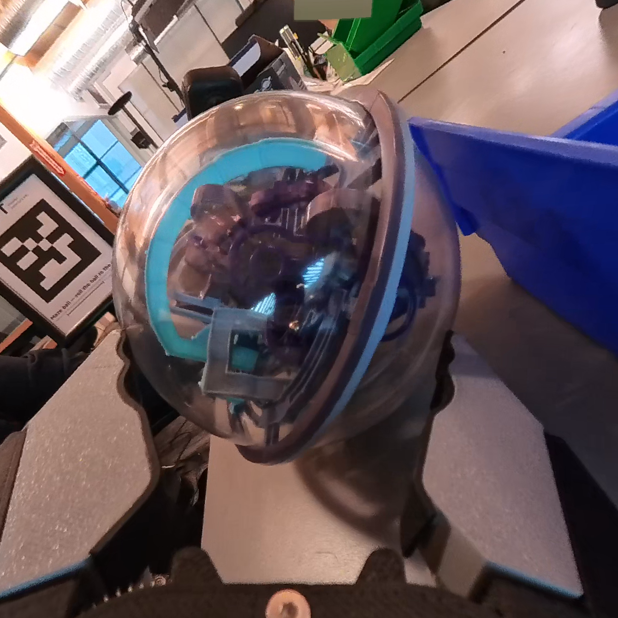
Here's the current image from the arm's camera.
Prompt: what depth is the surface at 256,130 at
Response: Depth: 5.0 in.

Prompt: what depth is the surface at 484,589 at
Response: Depth: 2.2 in.

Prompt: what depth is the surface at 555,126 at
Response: Depth: 12.5 in.

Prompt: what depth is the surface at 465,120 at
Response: Depth: 17.3 in.

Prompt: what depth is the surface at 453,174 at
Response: Depth: 6.8 in.

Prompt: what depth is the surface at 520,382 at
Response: Depth: 6.5 in.

